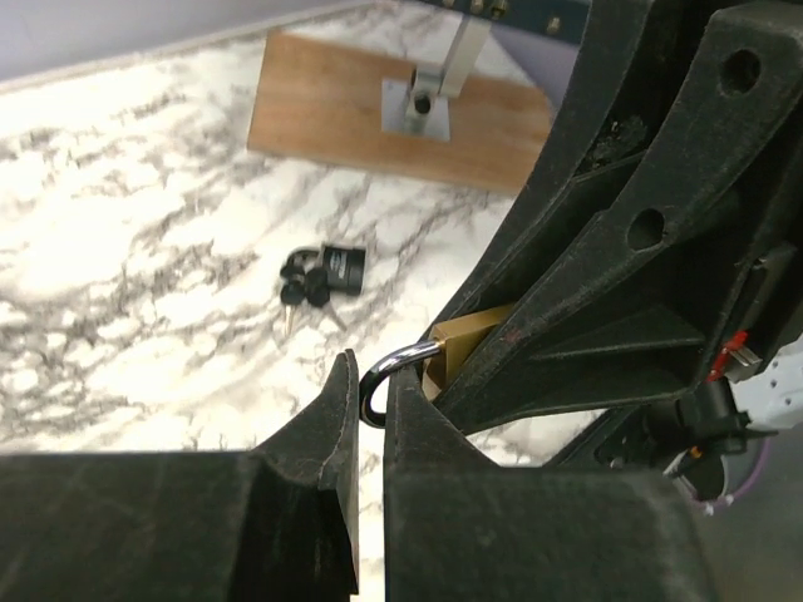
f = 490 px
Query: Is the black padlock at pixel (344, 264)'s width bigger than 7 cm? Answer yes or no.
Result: no
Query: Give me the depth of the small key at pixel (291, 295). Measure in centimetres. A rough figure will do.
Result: 55 cm
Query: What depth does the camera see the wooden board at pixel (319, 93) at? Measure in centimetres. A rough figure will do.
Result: 68 cm
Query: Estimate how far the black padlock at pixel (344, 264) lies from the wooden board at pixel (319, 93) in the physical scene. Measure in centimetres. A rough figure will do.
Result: 28 cm
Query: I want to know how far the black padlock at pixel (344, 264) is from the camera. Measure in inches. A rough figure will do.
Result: 22 in
